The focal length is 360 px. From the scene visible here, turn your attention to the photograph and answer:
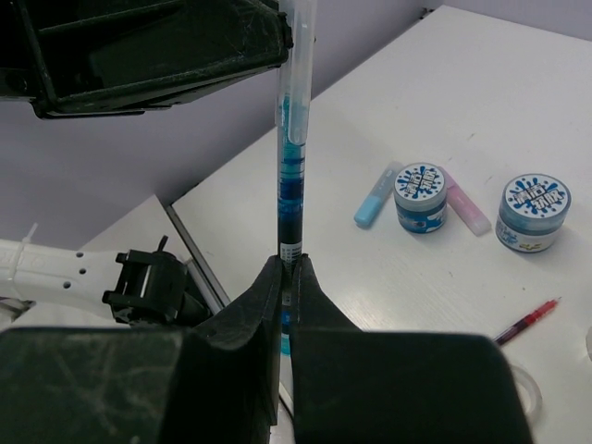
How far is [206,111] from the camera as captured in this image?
2.172 feet

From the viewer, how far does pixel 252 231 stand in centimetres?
57.2

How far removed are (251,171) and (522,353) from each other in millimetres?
483

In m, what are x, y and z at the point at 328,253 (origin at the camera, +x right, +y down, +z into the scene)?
(0.034, 0.048, 0.506)

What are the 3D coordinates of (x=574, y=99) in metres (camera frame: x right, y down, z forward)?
(0.395, -0.175, 0.524)

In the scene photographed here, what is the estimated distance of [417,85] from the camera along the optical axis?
64.6cm

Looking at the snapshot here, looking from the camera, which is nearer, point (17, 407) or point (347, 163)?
point (17, 407)

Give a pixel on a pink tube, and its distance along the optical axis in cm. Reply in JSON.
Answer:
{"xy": [467, 208], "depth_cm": 46.8}

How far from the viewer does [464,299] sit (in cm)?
41.5

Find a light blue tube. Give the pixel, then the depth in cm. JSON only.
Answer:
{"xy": [375, 199], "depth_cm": 51.5}

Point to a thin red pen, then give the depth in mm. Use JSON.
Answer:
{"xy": [527, 321], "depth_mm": 379}

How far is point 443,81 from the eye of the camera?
2.071ft

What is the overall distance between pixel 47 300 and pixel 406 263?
0.411 metres

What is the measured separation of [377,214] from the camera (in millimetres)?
517

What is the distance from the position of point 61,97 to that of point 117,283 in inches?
12.19

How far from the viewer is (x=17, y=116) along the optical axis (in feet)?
1.638

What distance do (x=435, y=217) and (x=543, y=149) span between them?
19.5cm

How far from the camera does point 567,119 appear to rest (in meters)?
0.508

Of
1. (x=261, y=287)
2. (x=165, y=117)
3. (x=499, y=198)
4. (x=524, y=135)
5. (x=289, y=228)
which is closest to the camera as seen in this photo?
(x=261, y=287)

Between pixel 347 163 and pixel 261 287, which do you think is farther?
pixel 347 163
